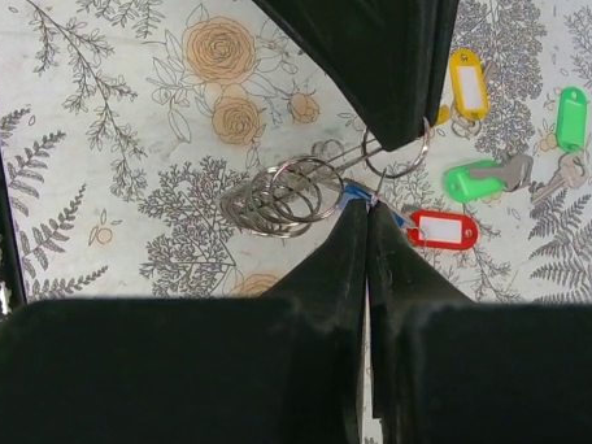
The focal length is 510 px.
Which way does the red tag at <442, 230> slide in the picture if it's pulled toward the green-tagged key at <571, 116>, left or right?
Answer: Right.
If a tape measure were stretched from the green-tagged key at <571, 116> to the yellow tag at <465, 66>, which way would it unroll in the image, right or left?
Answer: Left.
